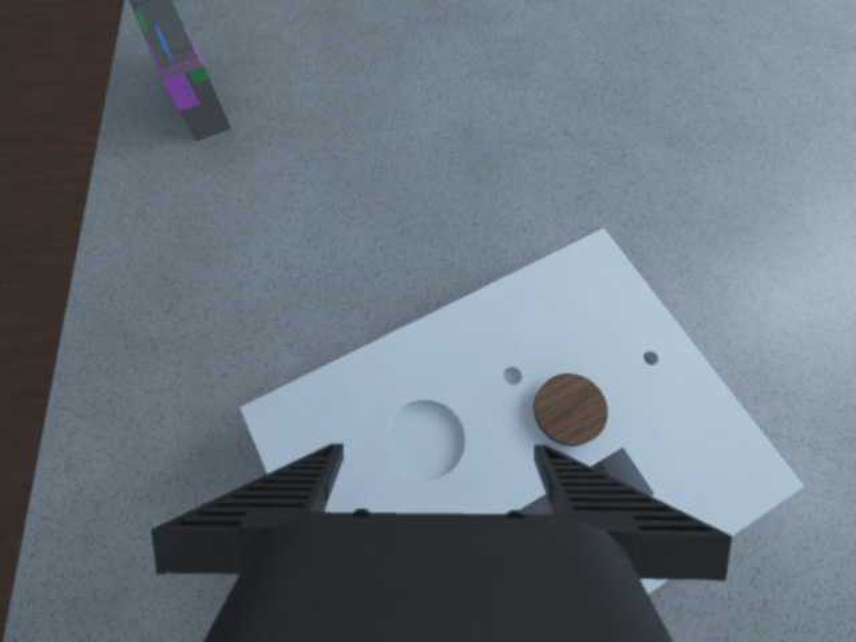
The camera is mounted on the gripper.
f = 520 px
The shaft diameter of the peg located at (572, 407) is 32 mm.
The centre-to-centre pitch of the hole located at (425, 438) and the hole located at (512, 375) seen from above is 50 mm.
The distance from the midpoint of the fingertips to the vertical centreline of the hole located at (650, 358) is 118 mm.
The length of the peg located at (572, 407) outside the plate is 6 mm.
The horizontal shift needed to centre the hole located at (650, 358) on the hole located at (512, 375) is 68 mm.
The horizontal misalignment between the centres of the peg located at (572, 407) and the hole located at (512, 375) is 30 mm.
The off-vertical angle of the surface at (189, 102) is 0 deg.
